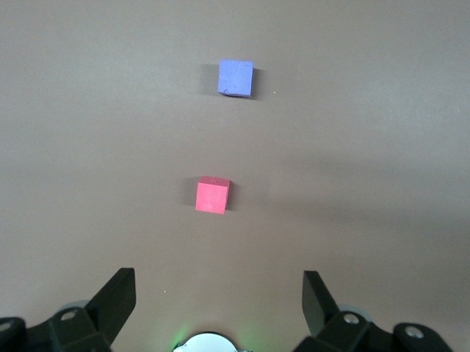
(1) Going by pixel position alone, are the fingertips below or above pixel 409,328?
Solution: Above
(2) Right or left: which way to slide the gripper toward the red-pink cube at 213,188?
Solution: Left
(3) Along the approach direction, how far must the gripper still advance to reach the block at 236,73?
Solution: Approx. 0.380 m
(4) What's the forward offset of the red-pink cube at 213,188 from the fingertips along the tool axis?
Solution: Approx. 0.415 m
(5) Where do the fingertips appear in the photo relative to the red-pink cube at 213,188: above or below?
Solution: Below
